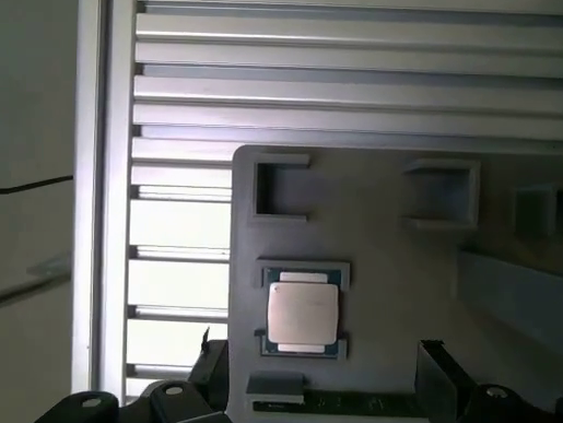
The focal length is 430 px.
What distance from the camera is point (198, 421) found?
3.39 inches

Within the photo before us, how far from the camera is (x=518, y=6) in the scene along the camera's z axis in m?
0.27

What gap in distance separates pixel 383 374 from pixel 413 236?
0.298ft

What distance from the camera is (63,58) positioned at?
3.753 ft

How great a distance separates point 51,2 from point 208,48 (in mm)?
1115

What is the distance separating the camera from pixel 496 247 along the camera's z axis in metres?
0.27

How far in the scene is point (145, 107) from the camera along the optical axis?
28.3cm

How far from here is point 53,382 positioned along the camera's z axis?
1.16 meters

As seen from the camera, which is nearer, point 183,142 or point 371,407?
point 371,407

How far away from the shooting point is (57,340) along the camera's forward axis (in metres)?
1.16

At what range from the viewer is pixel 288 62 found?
27.9cm

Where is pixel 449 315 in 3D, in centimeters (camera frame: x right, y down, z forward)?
(10.8, 6.6, 27.2)

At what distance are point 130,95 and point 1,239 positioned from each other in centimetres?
109.8

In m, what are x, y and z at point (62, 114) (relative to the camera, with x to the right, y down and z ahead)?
(-0.576, -0.256, 1.147)

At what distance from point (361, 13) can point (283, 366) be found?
9.13 inches

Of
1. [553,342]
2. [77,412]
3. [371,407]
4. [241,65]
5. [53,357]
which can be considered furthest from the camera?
[53,357]

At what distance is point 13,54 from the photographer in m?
1.15

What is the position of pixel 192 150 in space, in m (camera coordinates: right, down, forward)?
(-0.057, -0.040, 0.283)

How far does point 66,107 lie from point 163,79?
1.01 meters

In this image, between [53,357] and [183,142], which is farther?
[53,357]

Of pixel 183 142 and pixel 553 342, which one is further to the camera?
pixel 183 142

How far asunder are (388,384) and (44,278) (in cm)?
112.7

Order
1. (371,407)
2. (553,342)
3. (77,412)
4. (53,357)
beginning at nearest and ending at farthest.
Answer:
(77,412)
(553,342)
(371,407)
(53,357)
